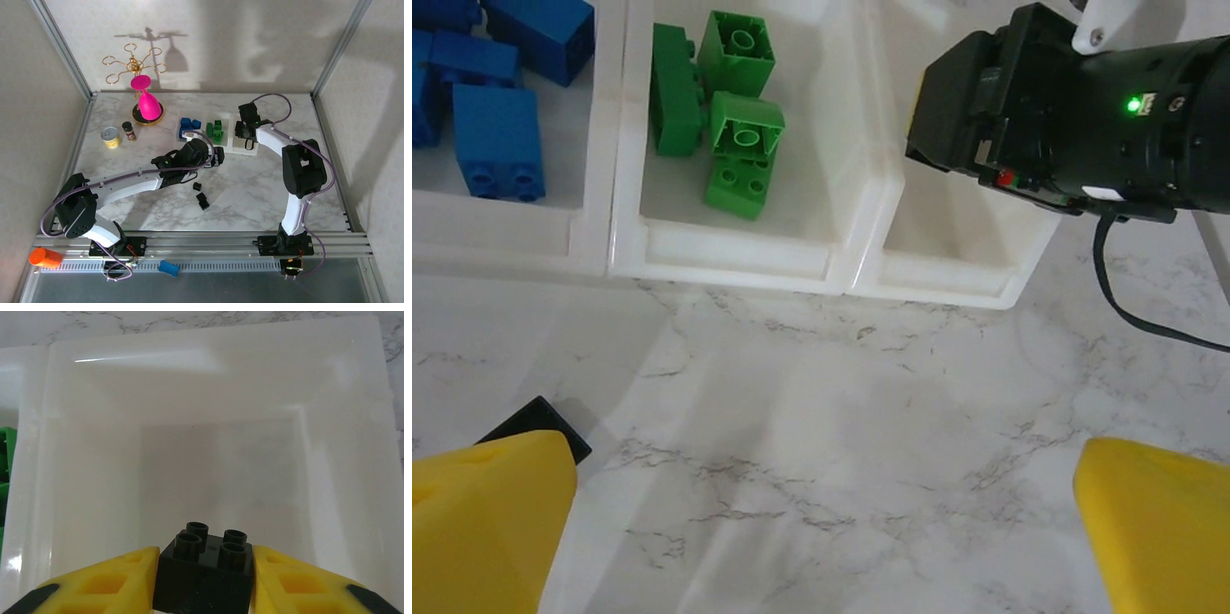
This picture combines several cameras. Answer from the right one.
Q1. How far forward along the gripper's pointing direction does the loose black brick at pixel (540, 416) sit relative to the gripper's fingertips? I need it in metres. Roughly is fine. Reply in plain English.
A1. Looking down the gripper's axis, the fingertips are behind the loose black brick at pixel (540, 416) by 0.08 m.

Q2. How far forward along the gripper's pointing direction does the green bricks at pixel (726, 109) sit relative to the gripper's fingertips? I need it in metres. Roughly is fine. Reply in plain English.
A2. Looking down the gripper's axis, the fingertips are behind the green bricks at pixel (726, 109) by 0.19 m.

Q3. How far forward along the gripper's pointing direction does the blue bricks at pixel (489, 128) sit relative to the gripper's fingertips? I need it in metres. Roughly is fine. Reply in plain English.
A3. Looking down the gripper's axis, the fingertips are behind the blue bricks at pixel (489, 128) by 0.16 m.

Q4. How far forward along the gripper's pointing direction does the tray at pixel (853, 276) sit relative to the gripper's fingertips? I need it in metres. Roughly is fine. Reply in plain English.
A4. Looking down the gripper's axis, the fingertips are behind the tray at pixel (853, 276) by 0.17 m.

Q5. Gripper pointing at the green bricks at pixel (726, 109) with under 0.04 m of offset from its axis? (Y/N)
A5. N

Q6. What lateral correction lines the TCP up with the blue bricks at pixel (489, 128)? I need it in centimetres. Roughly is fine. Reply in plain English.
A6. In the left-right direction, the blue bricks at pixel (489, 128) is displaced from the claw by 15 cm left.

